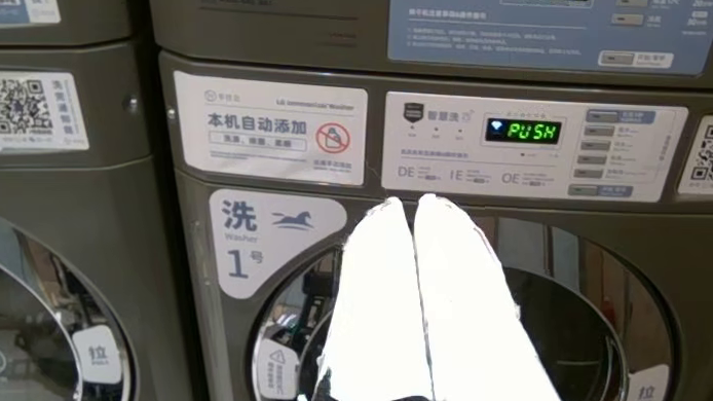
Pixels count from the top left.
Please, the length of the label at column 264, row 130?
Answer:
I make the label at column 264, row 130 about 19.0 cm.
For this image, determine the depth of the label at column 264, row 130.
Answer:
The label at column 264, row 130 sits about 66.6 cm away.
